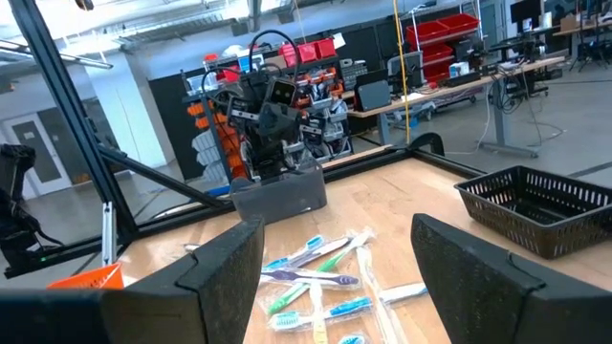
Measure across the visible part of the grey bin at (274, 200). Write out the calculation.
True size ≈ 17.9 cm
Edge pixels: (234, 204), (324, 186)
Size in pixels = √((324 - 234)² + (204 - 186)²) = 92 px
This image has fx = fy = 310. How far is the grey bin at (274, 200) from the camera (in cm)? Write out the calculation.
Distance = focal length × true size / size in pixels = 310 × 17.9 / 92 = 60.3 cm
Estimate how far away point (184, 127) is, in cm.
453.4
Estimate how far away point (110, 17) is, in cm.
413.1
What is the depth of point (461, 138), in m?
3.640
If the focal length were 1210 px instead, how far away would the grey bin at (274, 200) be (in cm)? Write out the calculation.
Distance = focal length × true size / size in pixels = 1210 × 17.9 / 92 = 235.4 cm
